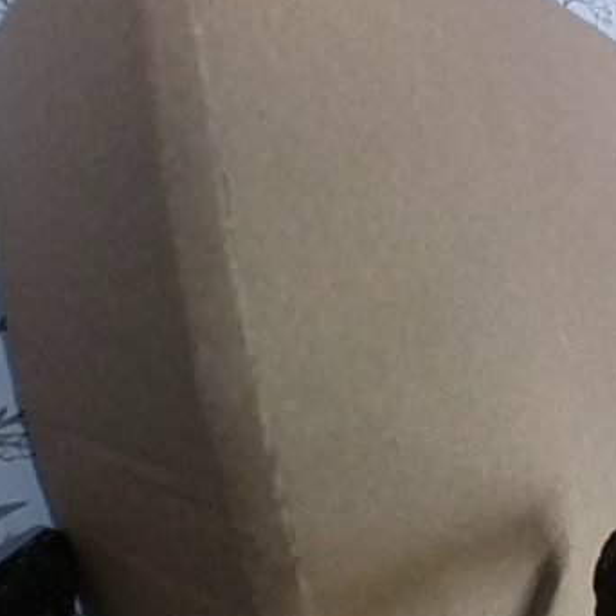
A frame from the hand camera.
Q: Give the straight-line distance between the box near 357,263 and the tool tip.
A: 58 millimeters
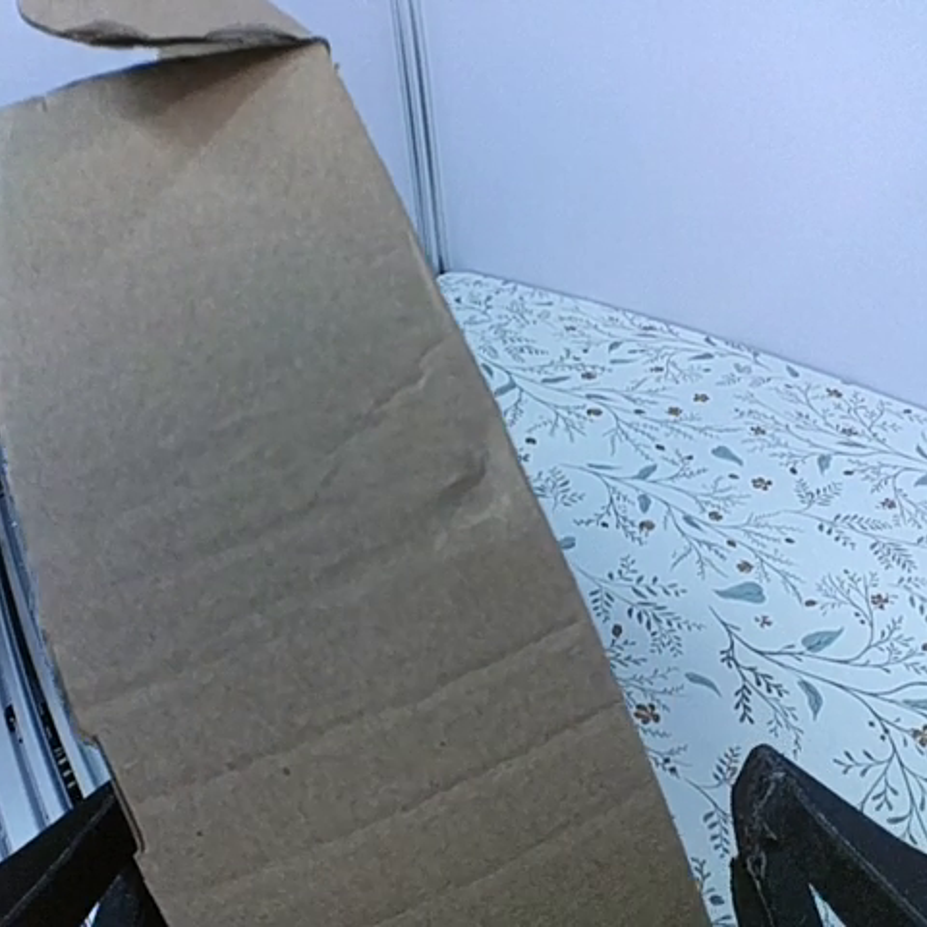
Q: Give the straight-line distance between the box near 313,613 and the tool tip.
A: 42 millimeters
